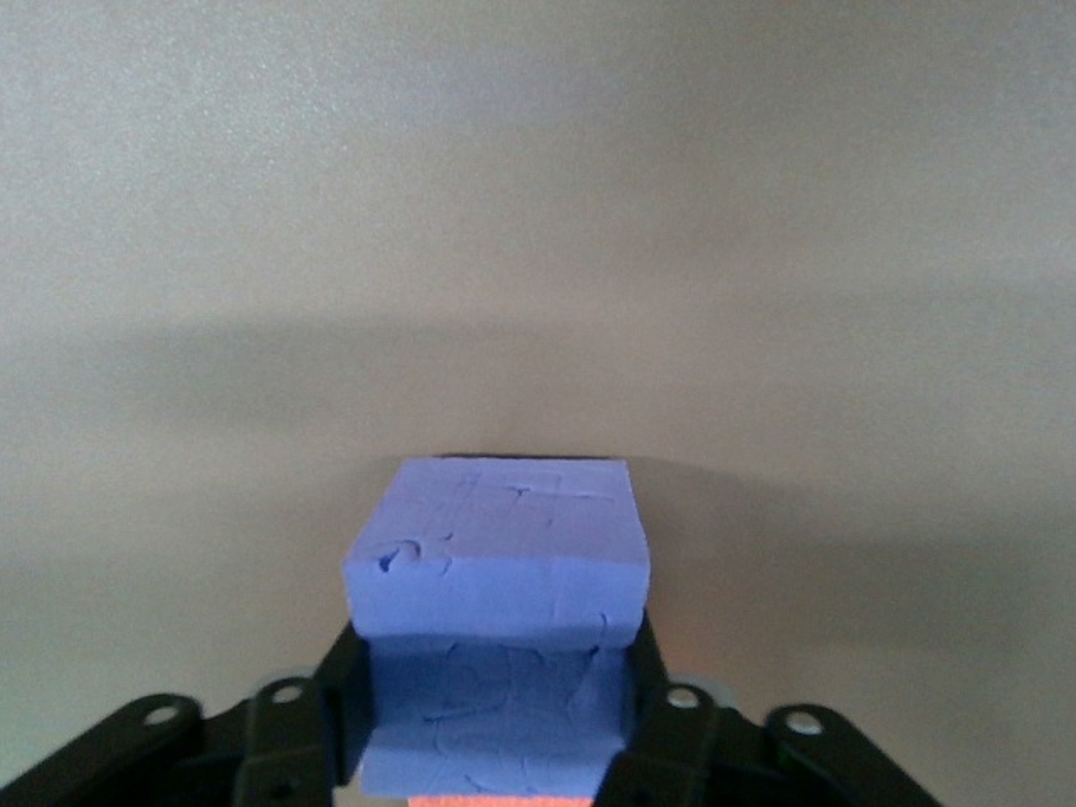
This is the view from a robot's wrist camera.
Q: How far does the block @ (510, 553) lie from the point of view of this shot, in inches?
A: 4.9 inches
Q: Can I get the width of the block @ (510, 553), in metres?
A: 0.058 metres
